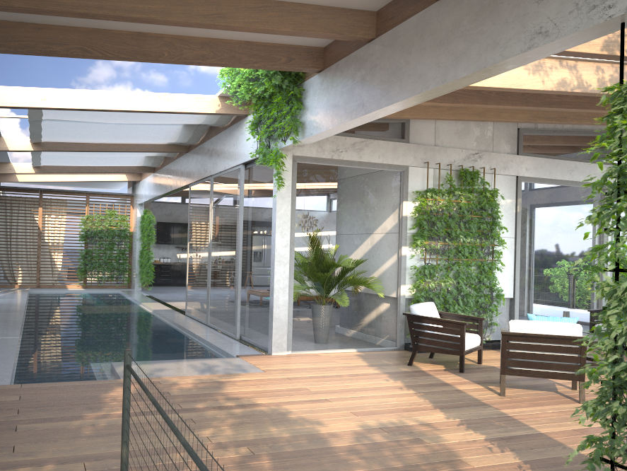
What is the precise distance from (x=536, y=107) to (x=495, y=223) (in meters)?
1.94

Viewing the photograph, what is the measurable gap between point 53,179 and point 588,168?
47.7 ft

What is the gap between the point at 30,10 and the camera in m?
4.83

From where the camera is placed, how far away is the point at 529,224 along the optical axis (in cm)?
1005

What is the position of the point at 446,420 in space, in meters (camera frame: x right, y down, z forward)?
(1.11, 1.54, 5.25)

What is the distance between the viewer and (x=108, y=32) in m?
6.13

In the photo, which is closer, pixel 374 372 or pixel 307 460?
pixel 307 460

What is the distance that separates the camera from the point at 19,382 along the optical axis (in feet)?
21.2

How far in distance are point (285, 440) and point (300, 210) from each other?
14.2 feet

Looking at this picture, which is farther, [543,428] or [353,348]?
[353,348]

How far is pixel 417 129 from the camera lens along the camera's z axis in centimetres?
919

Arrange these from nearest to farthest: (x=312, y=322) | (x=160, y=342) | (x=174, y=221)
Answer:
(x=312, y=322), (x=160, y=342), (x=174, y=221)

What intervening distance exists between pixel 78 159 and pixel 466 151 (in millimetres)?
9807

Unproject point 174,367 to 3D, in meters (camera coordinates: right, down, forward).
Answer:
(-1.61, 1.52, 7.17)

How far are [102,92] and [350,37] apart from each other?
4.21 meters

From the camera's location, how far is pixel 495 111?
9107 mm

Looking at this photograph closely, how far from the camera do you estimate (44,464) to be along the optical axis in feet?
12.6

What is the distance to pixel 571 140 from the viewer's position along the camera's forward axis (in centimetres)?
1043

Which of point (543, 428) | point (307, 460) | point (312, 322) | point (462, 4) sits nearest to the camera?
point (307, 460)

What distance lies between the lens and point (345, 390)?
627 centimetres

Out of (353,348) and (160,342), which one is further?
(160,342)

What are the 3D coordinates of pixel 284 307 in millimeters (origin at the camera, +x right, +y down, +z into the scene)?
(-385, 960, 8280)

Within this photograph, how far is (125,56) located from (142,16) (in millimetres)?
1182
